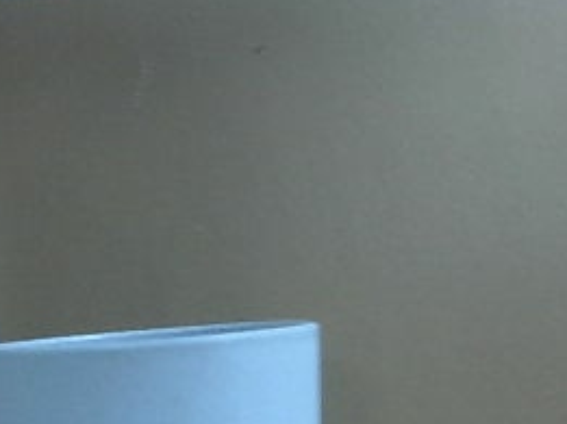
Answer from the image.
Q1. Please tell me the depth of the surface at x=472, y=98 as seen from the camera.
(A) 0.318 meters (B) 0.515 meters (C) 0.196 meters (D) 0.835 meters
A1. A

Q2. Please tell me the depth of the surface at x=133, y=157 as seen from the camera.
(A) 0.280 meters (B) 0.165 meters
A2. A

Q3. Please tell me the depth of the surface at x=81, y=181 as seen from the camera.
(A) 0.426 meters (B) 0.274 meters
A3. B

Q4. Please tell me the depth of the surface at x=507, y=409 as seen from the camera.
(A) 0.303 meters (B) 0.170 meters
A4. A

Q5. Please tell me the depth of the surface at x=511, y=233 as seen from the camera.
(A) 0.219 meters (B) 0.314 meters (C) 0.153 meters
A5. B

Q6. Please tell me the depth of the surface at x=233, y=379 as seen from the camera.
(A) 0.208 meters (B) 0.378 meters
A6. A

